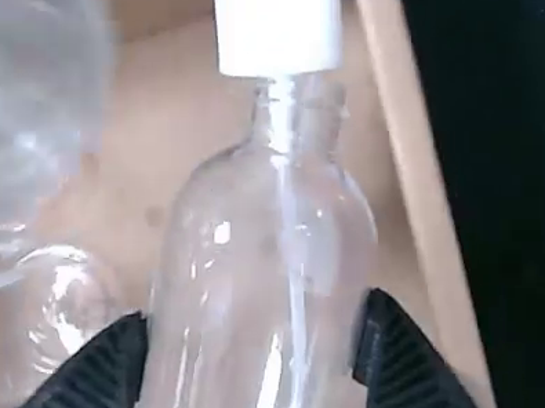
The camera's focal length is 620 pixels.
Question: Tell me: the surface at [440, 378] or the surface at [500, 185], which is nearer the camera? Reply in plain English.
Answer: The surface at [440, 378] is nearer.

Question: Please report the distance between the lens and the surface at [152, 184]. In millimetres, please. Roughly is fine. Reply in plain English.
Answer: Estimated at 171 mm.

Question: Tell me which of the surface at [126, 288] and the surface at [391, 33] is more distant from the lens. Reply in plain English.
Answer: That's the surface at [126, 288].

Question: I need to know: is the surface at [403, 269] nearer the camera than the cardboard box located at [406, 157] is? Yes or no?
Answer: No

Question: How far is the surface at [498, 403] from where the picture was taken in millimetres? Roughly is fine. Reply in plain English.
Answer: The camera is 148 mm from the surface at [498, 403].

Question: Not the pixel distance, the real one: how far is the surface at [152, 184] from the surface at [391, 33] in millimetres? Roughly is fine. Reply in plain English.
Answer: Close to 88 mm.

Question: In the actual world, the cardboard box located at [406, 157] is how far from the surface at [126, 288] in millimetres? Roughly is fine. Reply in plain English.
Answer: approx 100 mm

